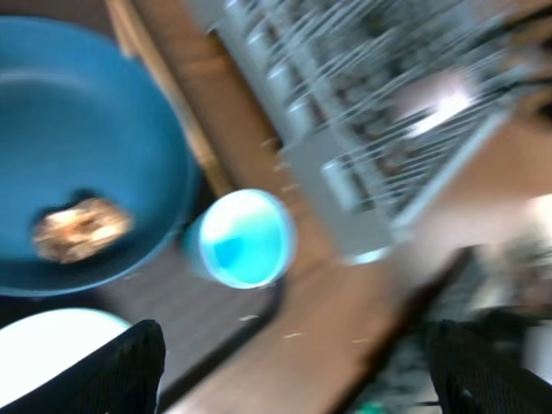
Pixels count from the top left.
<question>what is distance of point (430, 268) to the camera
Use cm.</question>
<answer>54.8 cm.</answer>
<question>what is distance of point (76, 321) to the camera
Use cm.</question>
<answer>26.6 cm.</answer>
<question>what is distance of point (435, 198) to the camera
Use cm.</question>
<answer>58.5 cm.</answer>
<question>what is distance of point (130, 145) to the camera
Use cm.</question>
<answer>35.0 cm.</answer>
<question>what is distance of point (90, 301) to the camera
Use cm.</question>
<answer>31.1 cm.</answer>
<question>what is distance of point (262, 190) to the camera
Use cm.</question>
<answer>42.1 cm.</answer>
